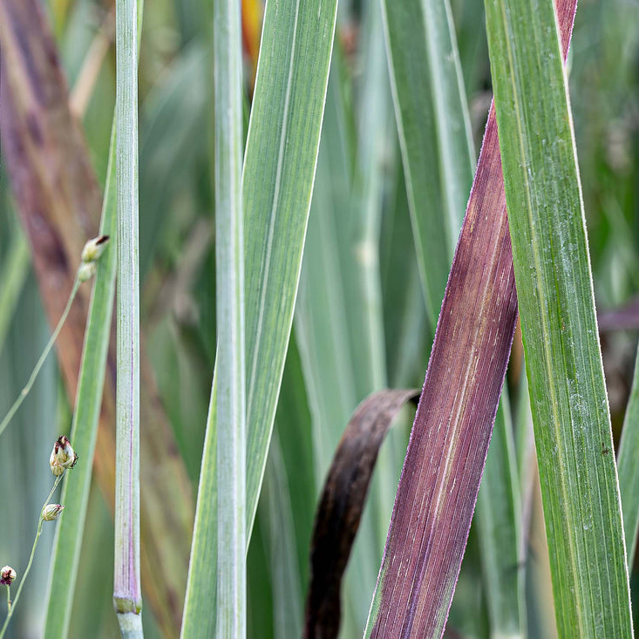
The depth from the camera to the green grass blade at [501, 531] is 14.2 cm.
